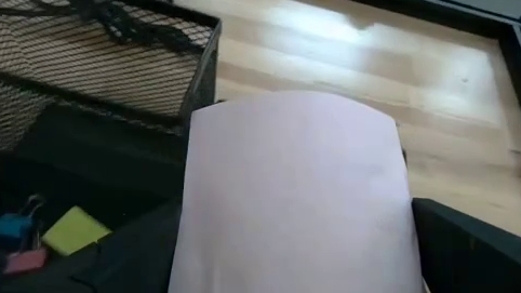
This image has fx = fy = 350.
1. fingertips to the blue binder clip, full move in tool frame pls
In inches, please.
left: 5.7, down: 1.7, forward: 2.3
